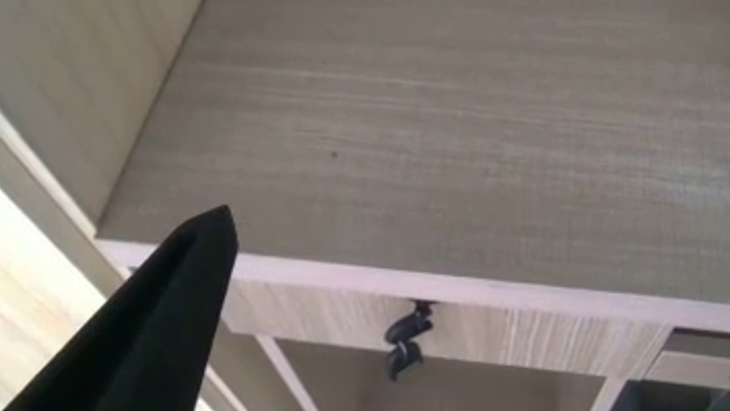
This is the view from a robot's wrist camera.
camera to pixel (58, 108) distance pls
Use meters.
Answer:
0.333 meters
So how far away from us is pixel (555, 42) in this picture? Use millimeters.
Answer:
416 millimeters
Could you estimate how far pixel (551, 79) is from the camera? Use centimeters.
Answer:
39.8 centimeters
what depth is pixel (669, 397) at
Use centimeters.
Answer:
95.0 centimeters
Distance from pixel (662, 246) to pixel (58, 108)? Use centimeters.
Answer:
29.8 centimeters
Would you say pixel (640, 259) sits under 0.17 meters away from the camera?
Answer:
no
